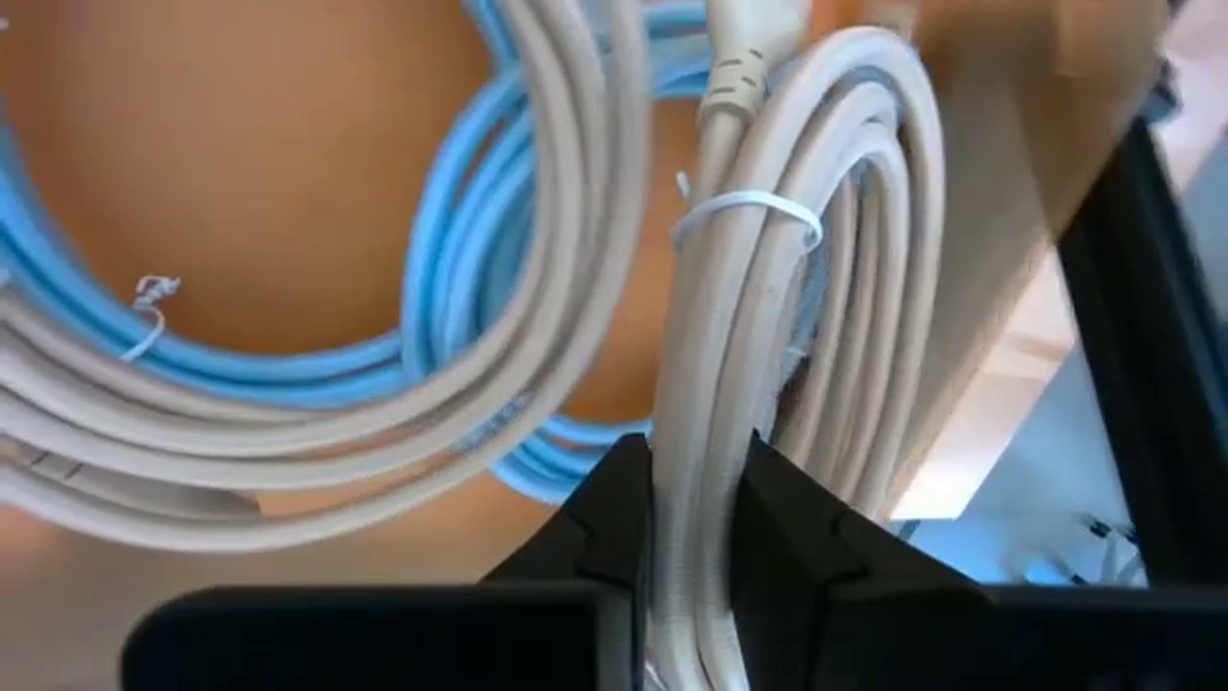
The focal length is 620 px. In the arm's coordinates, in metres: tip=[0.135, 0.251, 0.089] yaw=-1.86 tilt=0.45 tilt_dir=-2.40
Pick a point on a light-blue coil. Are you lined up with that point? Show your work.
Light-blue coil: at (480, 252)
Where the gripper would land: (589, 335)
Offset right in the image ≈ -0.020 m
Offset up in the image ≈ 0.017 m
Image right, in the arm's axes = (cos(yaw), sin(yaw)) = (cos(-1.86), sin(-1.86)) = (-0.285, -0.958)
Image up, in the arm's axes = (-sin(yaw), cos(yaw)) = (0.958, -0.285)
Move = offset right × image right + offset up × image up = -0.020 × (-0.285, -0.958) + 0.017 × (0.958, -0.285) = (0.022, 0.014) m
Goal = tip + move = (0.135, 0.251) + (0.022, 0.014) = (0.157, 0.265) m
Length of the move = √(0.022² + 0.014²) = 0.026 m
Lined up (within 0.02 m)? 0.026 ≥ 0.02, so no
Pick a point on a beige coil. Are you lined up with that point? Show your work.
Beige coil: at (768, 252)
Where the gripper would land: (589, 335)
Offset right in the image ≈ 0.010 m
Offset up in the image ≈ 0.040 m
Image right, in the arm's axes = (cos(yaw), sin(yaw)) = (cos(-1.86), sin(-1.86)) = (-0.285, -0.958)
Image up, in the arm's axes = (-sin(yaw), cos(yaw)) = (0.958, -0.285)
Move = offset right × image right + offset up × image up = 0.010 × (-0.285, -0.958) + 0.040 × (0.958, -0.285) = (0.035, -0.021) m
Goal = tip + move = (0.135, 0.251) + (0.035, -0.021) = (0.170, 0.230) m
Length of the move = √(0.035² + (-0.021)²) = 0.041 m
Lined up (within 0.02 m)? 0.041 ≥ 0.02, so no
